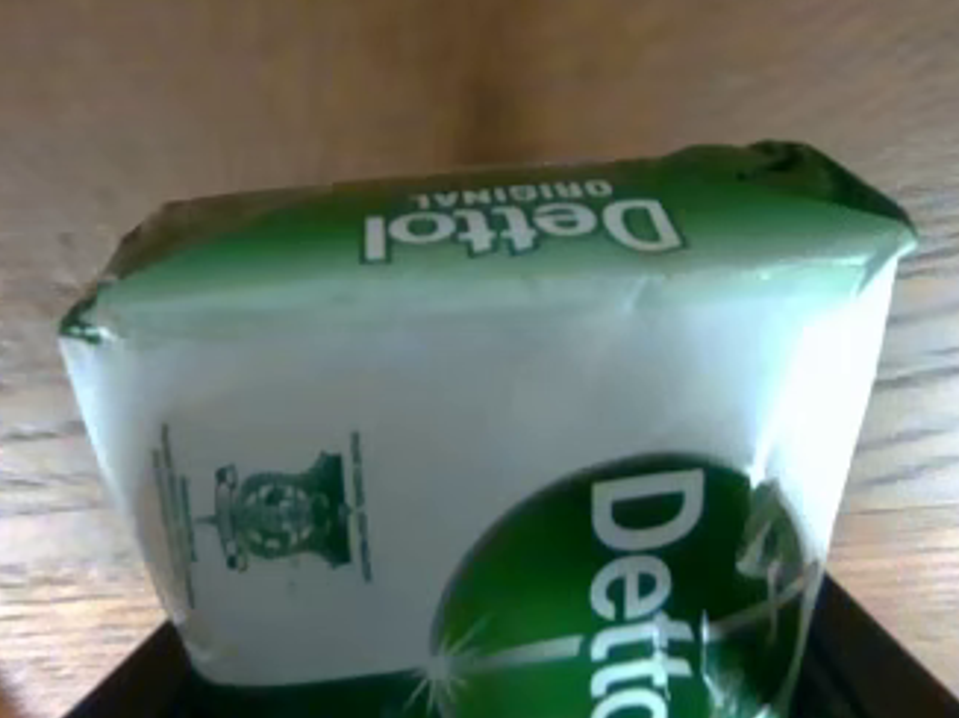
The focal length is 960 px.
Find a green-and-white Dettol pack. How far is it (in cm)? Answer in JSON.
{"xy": [472, 395], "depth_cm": 5.6}
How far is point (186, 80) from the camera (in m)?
0.103
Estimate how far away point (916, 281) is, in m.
0.116
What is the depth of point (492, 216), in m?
0.061
